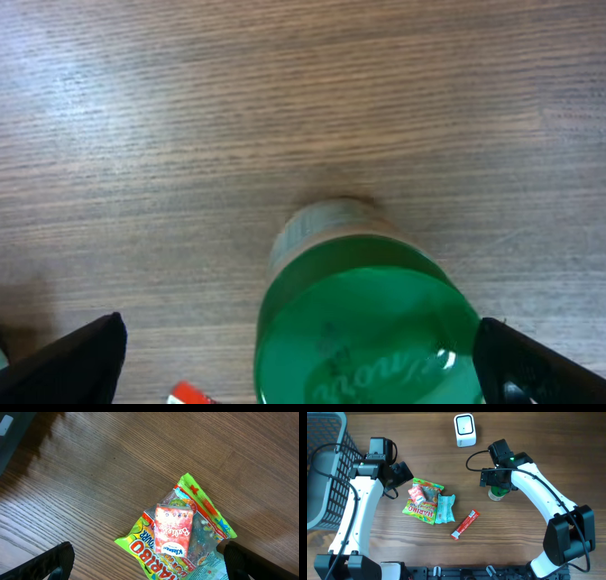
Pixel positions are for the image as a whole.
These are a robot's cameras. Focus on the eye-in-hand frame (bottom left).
### How much more must the gripper move forward for its fingers to be level with the pink packet at pixel <173, 528>? Answer in a sentence.
Only counting the approach direction, the pink packet at pixel <173, 528> is forward of the fingertip plane by 9.9 cm.

### Say whether the arm needs to shift left or right to align with the pink packet at pixel <173, 528>. Answer in a sentence.
In this image, the pink packet at pixel <173, 528> sits on the gripper's right.

### Does the Haribo bag at pixel <140, 549> lie on the left-hand or right-hand side of the gripper? Answer in a sentence.
The Haribo bag at pixel <140, 549> is positioned to the gripper's left.

### find the forward offset of the Haribo bag at pixel <140, 549> from the fingertips along the gripper's axis
Answer in a sentence.
Along where the gripper points, the separation between its tips and the Haribo bag at pixel <140, 549> is 10.9 cm.

